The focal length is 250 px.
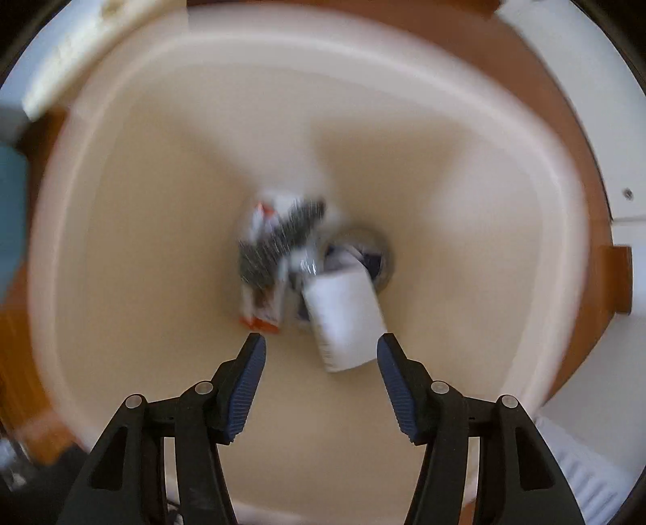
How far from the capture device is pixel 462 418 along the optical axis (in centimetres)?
5.9

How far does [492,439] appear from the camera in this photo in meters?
0.05

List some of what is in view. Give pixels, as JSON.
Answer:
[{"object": "white box", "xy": [343, 316]}, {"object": "bin", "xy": [133, 250]}]

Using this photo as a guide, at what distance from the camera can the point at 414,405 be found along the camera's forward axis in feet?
0.24

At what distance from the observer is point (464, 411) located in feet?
0.20

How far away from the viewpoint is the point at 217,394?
3.06 inches

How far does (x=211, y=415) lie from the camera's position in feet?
0.23

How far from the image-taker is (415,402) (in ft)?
0.24
